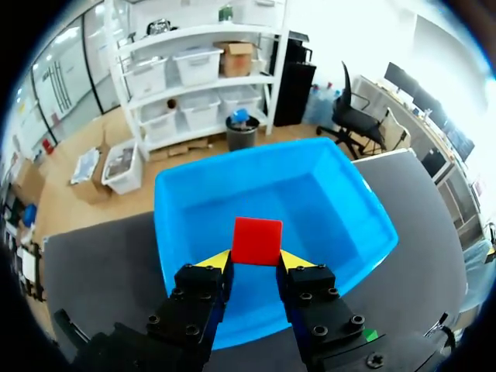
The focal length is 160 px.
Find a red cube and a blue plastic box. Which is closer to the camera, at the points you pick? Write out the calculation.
Red cube: pixel (257, 238), depth ≈ 11.4 cm
Blue plastic box: pixel (302, 184), depth ≈ 24.5 cm
Comparison: 11.4 < 24.5
Answer: red cube
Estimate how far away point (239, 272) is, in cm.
16.8
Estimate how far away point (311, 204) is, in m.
0.23
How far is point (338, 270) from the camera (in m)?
0.17
